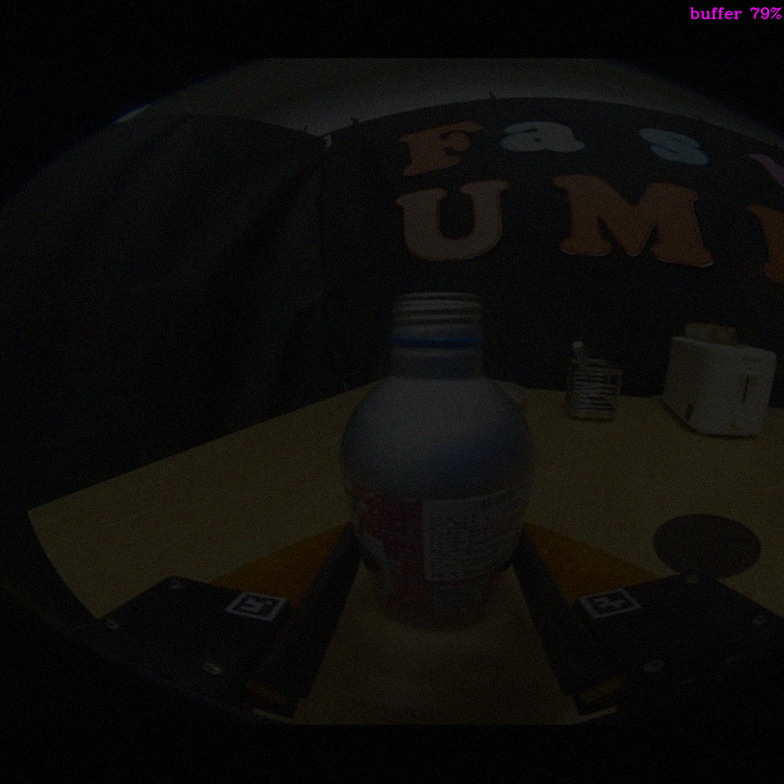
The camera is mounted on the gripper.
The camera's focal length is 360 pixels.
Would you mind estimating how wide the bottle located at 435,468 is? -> 6.5 cm
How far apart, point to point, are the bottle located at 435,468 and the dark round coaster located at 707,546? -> 24.9 cm
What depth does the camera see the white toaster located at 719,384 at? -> 37.2 cm
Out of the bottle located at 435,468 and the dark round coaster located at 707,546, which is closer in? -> the bottle
